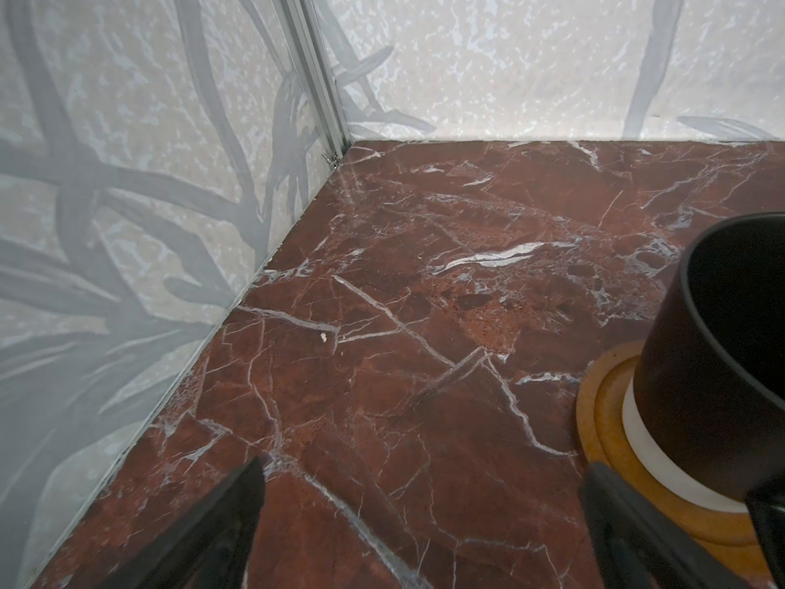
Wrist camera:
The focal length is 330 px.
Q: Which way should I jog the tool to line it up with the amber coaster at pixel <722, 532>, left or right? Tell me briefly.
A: Should be right.
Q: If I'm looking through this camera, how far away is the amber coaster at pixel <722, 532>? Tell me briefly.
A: 15.1 cm or so.
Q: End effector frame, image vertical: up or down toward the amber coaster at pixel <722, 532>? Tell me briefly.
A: Shift down, then it points at the amber coaster at pixel <722, 532>.
